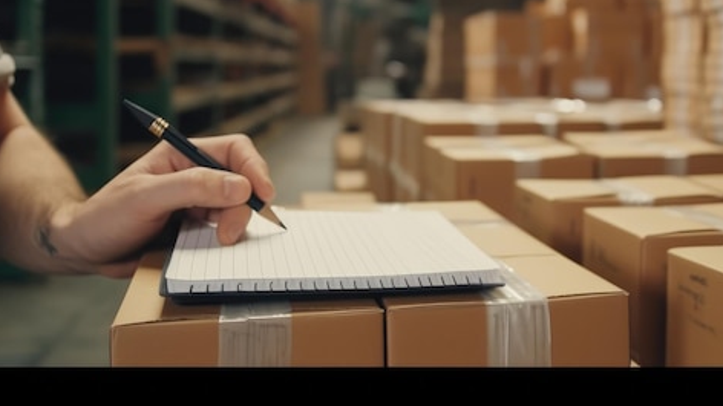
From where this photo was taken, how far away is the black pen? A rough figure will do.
roughly 85 centimeters
